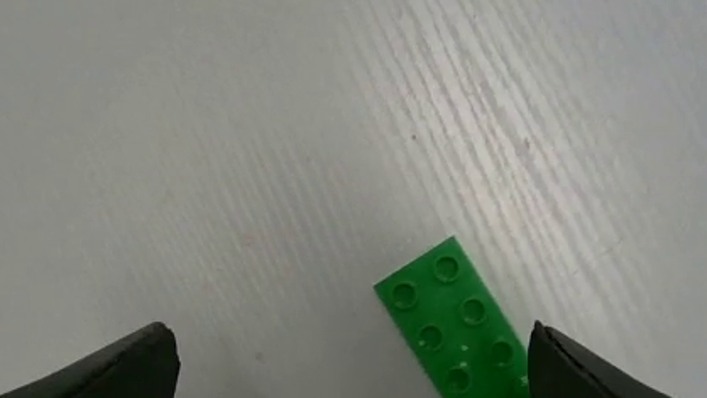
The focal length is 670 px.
(1) Align with the green brick: left or right? Answer in a sentence.
Solution: The green brick lies to the gripper's right.
(2) Along the direction of approach, how far does the green brick lie ahead of the tips? Answer in a sentence.
Solution: The green brick lies ahead of the gripper tips, along the gripper axis, by 37 millimetres.
